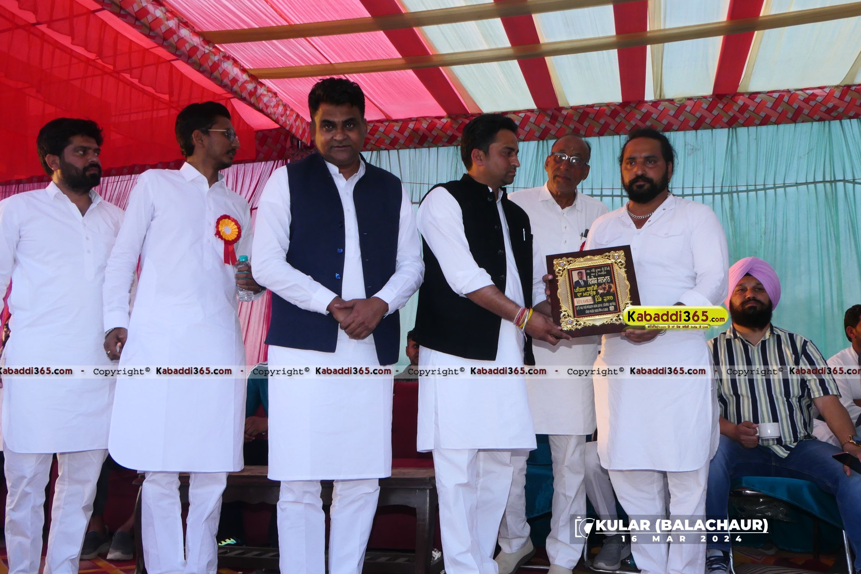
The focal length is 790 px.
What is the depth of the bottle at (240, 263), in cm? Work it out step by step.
Opposite edges: (243, 255), (247, 302)
Real size ≈ 16.3 cm
Size in pixels = √((247 - 243)² + (302 - 255)²) = 47 px
Distance = focal length × real size / size in pixels = 790 × 16.3 / 47 = 274.0 cm
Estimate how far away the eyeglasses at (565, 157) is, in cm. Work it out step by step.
Opposite edges: (548, 155), (582, 160)
Real size ≈ 13.3 cm
Size in pixels = √((582 - 548)² + (160 - 155)²) = 34 px
Distance = focal length × real size / size in pixels = 790 × 13.3 / 34 = 309.0 cm
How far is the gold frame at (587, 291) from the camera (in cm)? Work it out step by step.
Opposite edges: (550, 297), (637, 287)
Real size ≈ 28.1 cm
Size in pixels = √((637 - 550)² + (297 - 287)²) = 88 px
Distance = focal length × real size / size in pixels = 790 × 28.1 / 88 = 252.3 cm
